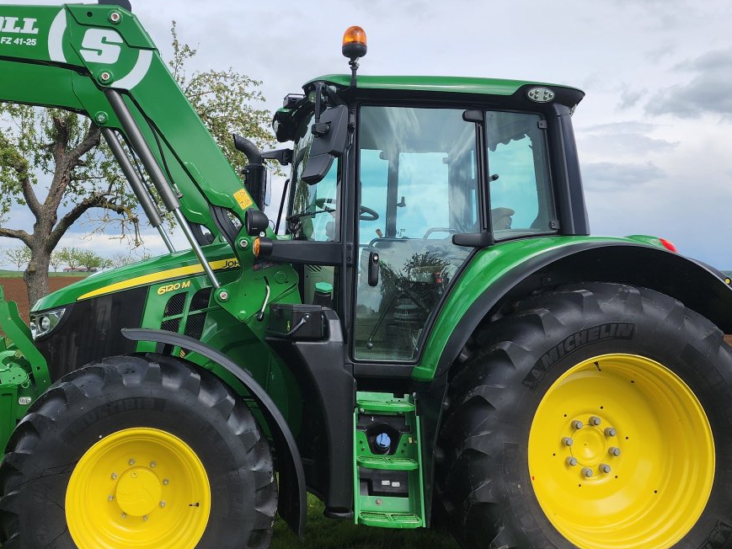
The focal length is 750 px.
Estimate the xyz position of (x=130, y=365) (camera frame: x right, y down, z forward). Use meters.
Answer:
(-1.13, 0.44, 3.53)

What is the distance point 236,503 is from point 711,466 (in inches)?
95.5

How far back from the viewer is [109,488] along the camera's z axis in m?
3.55

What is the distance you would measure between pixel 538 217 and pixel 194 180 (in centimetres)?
205

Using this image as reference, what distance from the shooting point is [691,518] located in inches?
165

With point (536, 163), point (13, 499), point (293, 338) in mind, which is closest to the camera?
point (13, 499)

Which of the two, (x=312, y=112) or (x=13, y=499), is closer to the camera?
(x=13, y=499)

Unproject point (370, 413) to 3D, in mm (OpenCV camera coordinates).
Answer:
(7, 730, 4096)

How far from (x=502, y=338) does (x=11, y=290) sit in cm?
3826

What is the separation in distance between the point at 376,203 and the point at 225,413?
1.46 metres

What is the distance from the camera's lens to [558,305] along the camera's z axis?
406 cm

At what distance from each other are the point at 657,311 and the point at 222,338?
2.30 m

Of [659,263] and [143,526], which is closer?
[143,526]

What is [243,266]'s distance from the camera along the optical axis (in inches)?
168

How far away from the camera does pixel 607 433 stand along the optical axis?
4.26 meters

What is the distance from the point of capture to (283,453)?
3.91 meters

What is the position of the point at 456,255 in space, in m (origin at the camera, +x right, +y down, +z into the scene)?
(0.49, -0.11, 4.38)

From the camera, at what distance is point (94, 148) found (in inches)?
586

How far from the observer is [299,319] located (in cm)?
394

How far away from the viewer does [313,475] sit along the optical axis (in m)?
4.02

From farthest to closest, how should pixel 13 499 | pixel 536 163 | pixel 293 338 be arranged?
pixel 536 163, pixel 293 338, pixel 13 499

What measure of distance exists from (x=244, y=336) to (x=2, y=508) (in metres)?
1.57
